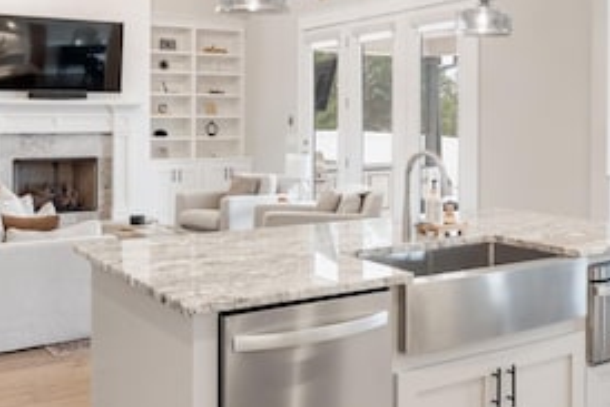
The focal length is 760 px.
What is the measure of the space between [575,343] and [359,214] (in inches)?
114

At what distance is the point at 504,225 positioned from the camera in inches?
137

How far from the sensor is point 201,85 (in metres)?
10.4

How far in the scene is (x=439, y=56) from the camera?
283 inches

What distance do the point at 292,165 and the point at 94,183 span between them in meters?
2.39

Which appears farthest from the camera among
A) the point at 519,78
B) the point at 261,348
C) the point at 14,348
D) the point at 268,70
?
the point at 268,70

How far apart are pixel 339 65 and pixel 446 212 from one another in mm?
5382

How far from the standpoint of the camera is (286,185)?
817cm

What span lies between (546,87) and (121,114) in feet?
16.6

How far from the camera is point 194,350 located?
212cm

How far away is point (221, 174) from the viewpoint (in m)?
10.2

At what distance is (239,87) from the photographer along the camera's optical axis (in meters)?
10.5

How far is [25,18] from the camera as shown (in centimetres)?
806

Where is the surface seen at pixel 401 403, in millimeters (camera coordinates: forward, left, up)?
(2514, -310, -635)

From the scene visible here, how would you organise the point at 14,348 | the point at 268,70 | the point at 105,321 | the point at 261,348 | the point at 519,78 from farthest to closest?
the point at 268,70 > the point at 519,78 > the point at 14,348 > the point at 105,321 > the point at 261,348

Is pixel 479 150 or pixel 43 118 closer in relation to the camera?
pixel 479 150

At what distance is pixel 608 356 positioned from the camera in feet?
10.1

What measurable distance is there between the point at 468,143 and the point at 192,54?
4.68 meters

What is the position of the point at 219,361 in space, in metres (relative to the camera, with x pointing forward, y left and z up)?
(2.15, 0.24, -0.43)

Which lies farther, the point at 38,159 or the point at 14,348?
the point at 38,159

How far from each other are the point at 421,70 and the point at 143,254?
5092 millimetres

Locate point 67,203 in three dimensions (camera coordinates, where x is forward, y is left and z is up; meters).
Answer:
(8.95, 2.79, 0.02)

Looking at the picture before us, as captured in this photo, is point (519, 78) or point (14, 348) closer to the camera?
point (14, 348)
